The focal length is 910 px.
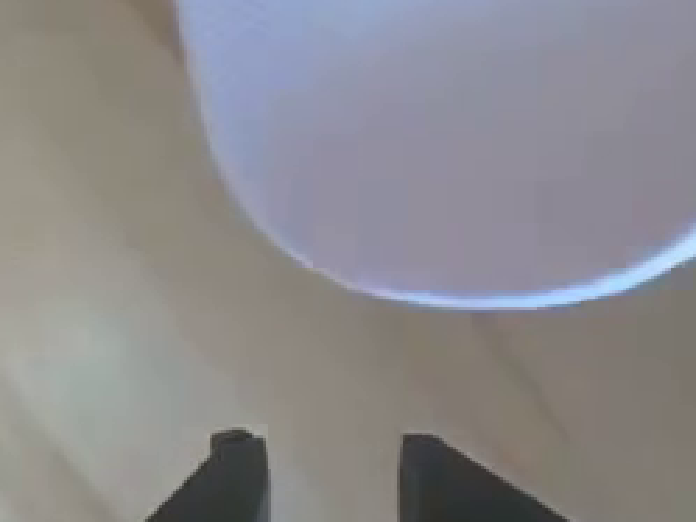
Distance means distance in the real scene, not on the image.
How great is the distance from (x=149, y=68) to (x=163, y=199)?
0.02m

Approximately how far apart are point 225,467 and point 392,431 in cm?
7.6

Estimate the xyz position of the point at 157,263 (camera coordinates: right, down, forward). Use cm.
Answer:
(-3.6, 0.1, 16.7)

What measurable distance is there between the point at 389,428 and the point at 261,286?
35mm

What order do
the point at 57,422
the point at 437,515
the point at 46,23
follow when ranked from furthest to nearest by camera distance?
the point at 57,422 > the point at 46,23 > the point at 437,515

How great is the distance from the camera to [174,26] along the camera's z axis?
149 millimetres

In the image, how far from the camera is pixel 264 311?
0.16 meters

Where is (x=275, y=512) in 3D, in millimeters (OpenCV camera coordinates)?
(-15, 52, 180)

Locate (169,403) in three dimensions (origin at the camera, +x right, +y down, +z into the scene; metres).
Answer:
(-0.037, 0.029, 0.178)

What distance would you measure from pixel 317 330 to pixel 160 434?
1.78 inches

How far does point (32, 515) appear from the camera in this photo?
0.20 m

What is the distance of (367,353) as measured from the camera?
0.16 meters

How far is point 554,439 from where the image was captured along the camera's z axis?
6.13 inches

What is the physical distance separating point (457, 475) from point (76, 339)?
0.12 m

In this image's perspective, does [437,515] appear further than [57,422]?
No

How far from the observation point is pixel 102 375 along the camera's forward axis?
18.1 cm

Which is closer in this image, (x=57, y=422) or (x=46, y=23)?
(x=46, y=23)

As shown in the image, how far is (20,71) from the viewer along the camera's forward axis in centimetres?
16.1

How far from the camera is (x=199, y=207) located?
0.525 feet

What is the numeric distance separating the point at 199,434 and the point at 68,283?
0.04 metres

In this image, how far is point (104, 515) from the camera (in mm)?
195

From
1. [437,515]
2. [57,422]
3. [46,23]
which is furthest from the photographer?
[57,422]
